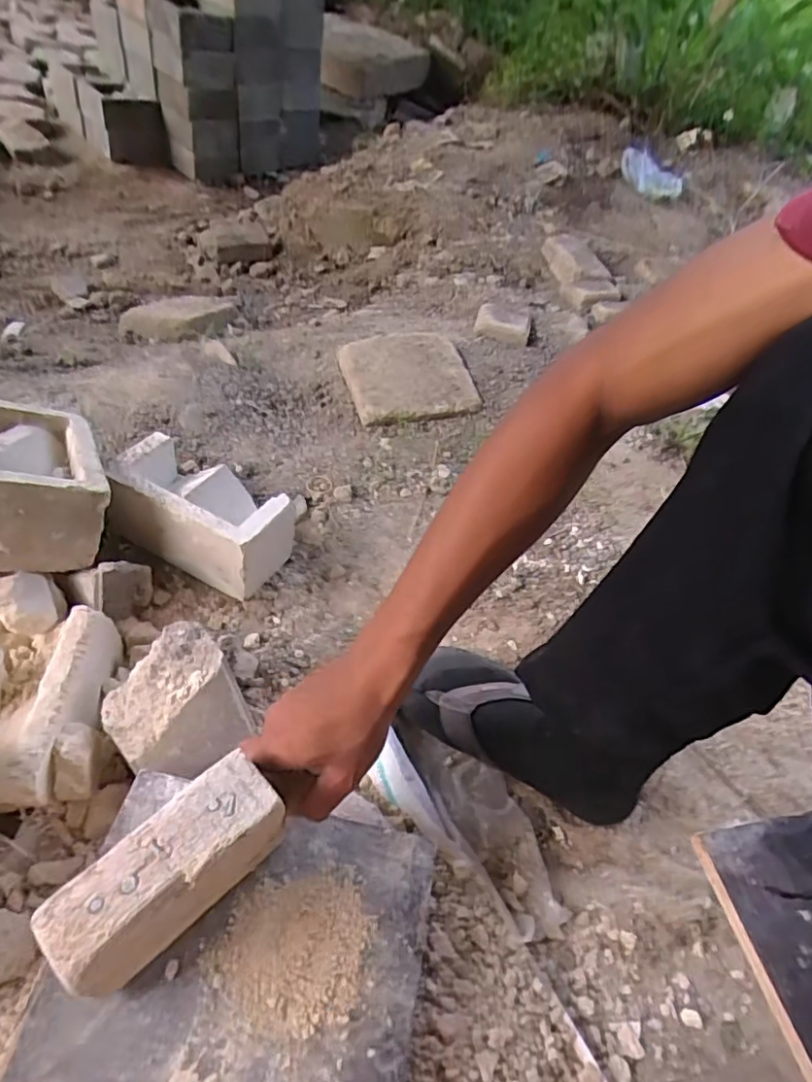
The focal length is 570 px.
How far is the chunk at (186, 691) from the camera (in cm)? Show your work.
Opposite edges: (113, 743), (226, 662)
Physical span: about 12.6 cm
Apparent span = sqrt((226 - 113)^2 + (743 - 662)^2) = 139 px
Depth = focal length * physical span / apparent span = 570 * 12.6 / 139 = 51.7 cm
